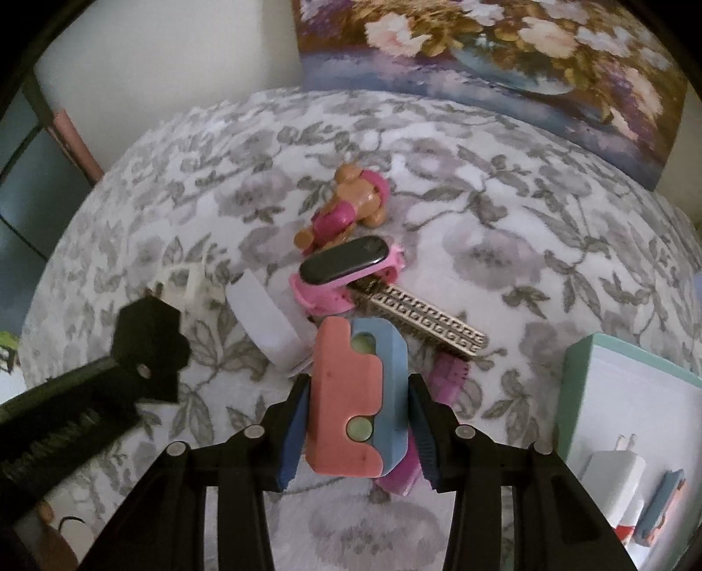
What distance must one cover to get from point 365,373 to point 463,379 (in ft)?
0.20

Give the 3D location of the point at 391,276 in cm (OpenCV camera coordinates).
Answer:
(2.1, -2.0, 15.9)

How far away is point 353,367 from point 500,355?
0.10 m

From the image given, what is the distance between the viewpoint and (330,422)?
0.10 metres

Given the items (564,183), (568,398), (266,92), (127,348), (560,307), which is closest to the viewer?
(127,348)

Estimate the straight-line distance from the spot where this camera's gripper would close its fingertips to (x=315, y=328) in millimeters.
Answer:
52

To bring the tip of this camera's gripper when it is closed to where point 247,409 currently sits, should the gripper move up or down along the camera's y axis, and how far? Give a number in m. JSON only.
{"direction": "down", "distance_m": 0.026}

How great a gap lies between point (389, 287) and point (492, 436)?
10.6cm

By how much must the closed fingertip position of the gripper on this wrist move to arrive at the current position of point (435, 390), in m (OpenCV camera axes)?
(0.041, 0.006, 0.005)

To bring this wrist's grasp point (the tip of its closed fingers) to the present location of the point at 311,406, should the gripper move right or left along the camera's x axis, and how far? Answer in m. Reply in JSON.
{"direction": "left", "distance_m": 0.020}

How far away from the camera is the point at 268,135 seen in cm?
27.5

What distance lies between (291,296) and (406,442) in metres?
0.12

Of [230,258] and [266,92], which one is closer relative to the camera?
[230,258]

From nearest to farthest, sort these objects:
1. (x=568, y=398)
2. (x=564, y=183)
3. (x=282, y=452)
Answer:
1. (x=282, y=452)
2. (x=568, y=398)
3. (x=564, y=183)

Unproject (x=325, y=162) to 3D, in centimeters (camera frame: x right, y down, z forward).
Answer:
(-2.9, -14.1, 23.2)

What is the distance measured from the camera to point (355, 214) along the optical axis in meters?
0.17

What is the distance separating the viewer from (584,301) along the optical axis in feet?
0.49

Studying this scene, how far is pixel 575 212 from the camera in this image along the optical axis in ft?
0.60

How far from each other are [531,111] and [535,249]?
251 mm

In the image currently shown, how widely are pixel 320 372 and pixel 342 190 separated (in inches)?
4.63

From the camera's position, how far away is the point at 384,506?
121 mm

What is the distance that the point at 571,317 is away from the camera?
149mm

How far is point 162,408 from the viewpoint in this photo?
0.506 feet

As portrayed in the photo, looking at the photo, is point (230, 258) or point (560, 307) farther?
point (230, 258)

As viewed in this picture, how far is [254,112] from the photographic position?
0.32 meters

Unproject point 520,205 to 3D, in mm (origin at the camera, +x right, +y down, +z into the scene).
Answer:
(142, -90, 189)

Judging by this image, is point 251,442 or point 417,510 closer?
point 251,442
